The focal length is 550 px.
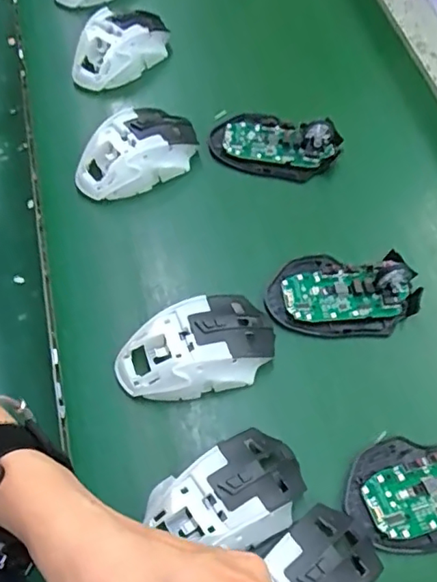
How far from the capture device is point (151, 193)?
1.648 feet

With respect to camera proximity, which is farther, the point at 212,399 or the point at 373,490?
the point at 212,399

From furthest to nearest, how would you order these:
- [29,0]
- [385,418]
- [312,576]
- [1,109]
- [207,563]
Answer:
[29,0] → [1,109] → [385,418] → [312,576] → [207,563]

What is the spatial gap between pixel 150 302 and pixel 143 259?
0.128 feet

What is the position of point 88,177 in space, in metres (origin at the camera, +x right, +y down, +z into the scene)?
(-0.115, -0.096, 0.497)

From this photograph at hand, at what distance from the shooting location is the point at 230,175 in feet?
1.717

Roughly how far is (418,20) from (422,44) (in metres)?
0.049

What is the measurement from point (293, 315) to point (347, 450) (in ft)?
0.365

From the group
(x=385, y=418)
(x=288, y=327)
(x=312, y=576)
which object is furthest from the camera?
(x=288, y=327)

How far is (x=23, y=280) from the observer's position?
437 millimetres

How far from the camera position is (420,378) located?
0.409 meters

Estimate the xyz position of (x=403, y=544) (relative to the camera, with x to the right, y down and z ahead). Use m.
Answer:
(0.118, 0.163, 0.333)

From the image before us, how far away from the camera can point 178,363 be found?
37.3cm

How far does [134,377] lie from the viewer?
1.267 feet

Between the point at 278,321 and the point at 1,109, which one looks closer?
the point at 278,321

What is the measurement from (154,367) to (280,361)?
0.095 meters

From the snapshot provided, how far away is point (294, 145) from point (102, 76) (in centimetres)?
20.3

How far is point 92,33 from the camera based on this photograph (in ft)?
1.898

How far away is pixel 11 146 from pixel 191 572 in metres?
0.453

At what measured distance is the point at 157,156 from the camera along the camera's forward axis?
494mm

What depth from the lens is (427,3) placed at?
2.293 feet

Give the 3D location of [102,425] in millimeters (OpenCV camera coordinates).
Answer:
(-83, 98, 378)
